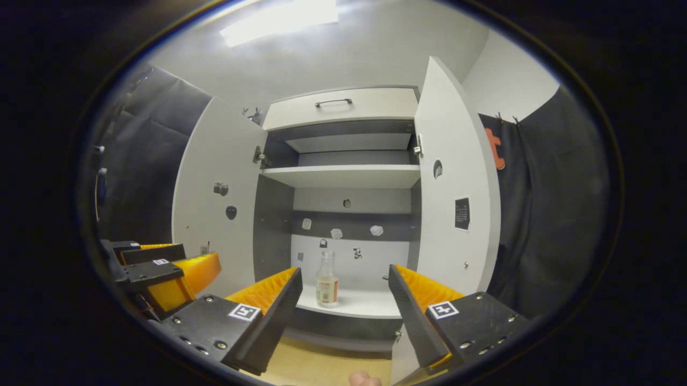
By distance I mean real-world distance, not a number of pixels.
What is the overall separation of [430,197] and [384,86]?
1.432 feet

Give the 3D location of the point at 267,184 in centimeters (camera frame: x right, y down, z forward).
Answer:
(-25.1, -4.6, 51.7)

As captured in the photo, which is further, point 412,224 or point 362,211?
point 362,211

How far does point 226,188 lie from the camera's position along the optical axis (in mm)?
329

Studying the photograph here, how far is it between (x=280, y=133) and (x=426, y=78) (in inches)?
17.81

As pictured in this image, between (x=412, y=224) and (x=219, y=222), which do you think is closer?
(x=219, y=222)

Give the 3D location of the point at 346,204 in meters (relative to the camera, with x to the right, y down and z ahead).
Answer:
(0.012, 0.036, 0.728)

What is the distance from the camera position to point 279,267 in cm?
59.8

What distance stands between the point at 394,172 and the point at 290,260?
2.032ft

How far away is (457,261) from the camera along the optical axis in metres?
0.163

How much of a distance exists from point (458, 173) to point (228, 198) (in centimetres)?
44.5

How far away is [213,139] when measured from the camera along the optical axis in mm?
266

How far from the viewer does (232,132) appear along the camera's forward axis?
0.322 m

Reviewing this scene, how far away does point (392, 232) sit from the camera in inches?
26.56

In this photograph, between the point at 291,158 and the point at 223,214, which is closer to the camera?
the point at 223,214

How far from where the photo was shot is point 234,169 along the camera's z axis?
0.350 meters

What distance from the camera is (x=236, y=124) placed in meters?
0.327
